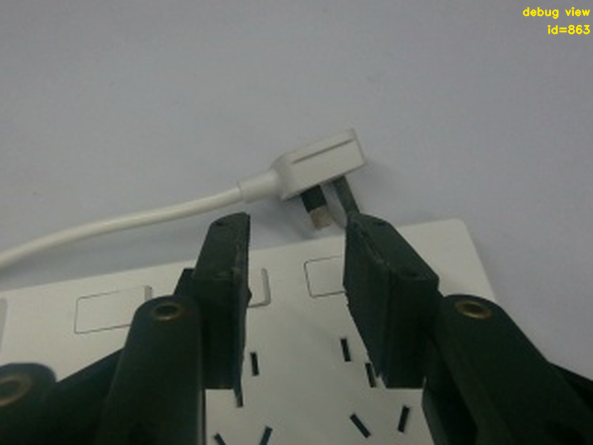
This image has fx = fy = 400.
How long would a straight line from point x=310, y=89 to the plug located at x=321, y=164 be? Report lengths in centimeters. Roughly 8 centimeters.
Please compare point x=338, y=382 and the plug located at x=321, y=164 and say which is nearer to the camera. That's point x=338, y=382.
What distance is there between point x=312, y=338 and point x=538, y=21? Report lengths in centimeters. I'd say 22 centimeters.
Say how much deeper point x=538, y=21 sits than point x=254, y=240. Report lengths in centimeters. By about 5 centimeters.
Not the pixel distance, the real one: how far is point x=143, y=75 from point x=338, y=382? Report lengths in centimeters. ~20 centimeters
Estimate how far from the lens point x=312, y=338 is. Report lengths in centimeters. About 14 centimeters.
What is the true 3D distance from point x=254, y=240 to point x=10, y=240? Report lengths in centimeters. Roughly 12 centimeters.
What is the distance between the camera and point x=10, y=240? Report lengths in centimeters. 19 centimeters, roughly.
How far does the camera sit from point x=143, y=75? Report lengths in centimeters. Estimated at 23 centimeters.
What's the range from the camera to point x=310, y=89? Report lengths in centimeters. 22 centimeters from the camera.
